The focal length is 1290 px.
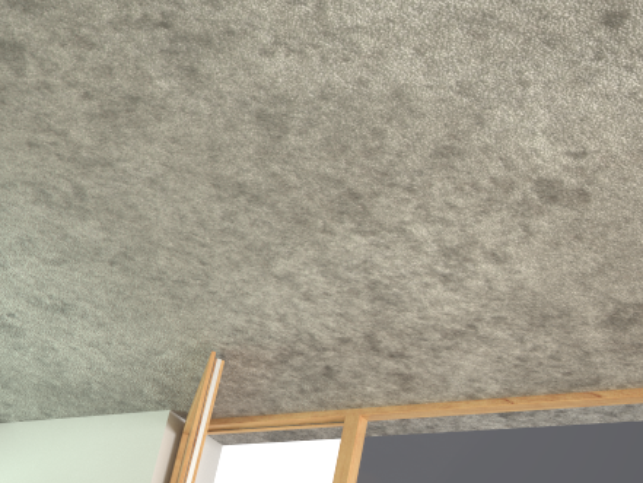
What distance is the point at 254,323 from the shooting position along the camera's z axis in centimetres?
519

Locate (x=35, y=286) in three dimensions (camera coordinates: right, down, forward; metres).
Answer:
(-1.16, 0.18, 5.28)

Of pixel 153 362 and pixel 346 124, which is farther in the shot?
pixel 153 362

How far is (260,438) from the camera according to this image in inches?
249

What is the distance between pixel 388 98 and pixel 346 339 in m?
1.66

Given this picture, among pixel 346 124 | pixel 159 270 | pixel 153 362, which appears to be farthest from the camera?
pixel 153 362

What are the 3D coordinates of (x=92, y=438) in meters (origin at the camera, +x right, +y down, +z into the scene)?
(-1.13, 0.98, 6.41)

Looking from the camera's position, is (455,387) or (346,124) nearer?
(346,124)

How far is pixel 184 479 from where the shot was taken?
17.1 feet

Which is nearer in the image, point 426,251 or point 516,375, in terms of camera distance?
point 426,251

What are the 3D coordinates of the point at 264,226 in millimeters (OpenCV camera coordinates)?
(-197, -50, 4499)

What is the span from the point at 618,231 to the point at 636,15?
3.39 feet

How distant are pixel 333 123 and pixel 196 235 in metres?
0.97

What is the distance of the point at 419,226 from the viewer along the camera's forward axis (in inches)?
169

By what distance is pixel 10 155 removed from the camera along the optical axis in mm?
4406

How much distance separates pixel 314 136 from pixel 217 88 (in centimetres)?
34

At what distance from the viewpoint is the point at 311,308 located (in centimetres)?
499

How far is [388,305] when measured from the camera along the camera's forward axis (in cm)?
484

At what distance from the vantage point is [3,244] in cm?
500

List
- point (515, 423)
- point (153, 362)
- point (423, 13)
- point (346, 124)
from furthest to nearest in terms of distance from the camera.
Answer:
point (153, 362), point (515, 423), point (346, 124), point (423, 13)

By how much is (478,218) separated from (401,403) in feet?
5.40

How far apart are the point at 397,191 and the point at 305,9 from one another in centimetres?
88

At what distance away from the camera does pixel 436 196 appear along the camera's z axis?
13.5 feet
